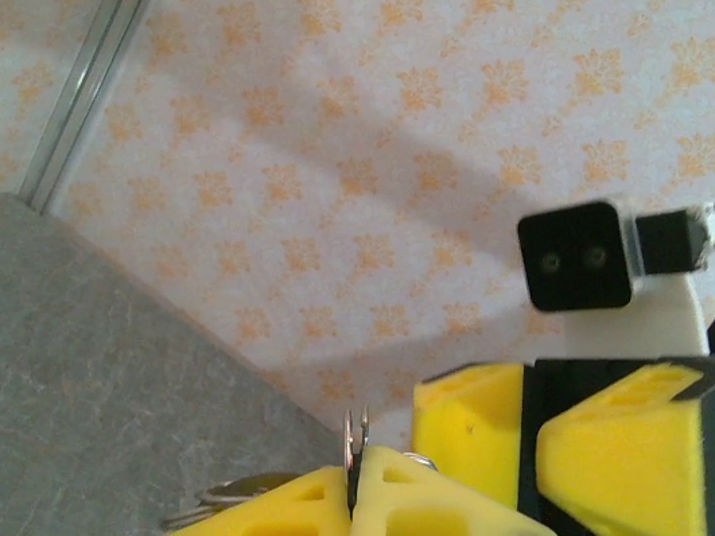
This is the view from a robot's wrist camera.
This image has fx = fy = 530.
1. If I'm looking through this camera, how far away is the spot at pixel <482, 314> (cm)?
The spot at pixel <482, 314> sits about 66.7 cm away.
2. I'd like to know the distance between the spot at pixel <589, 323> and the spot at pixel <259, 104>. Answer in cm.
Straight line: 52.6 cm.
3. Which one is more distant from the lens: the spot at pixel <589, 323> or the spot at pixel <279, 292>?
I think the spot at pixel <279, 292>.
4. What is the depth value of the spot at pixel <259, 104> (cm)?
Maybe 64.2 cm.
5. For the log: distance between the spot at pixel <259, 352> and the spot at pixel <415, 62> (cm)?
Estimated: 42.6 cm.
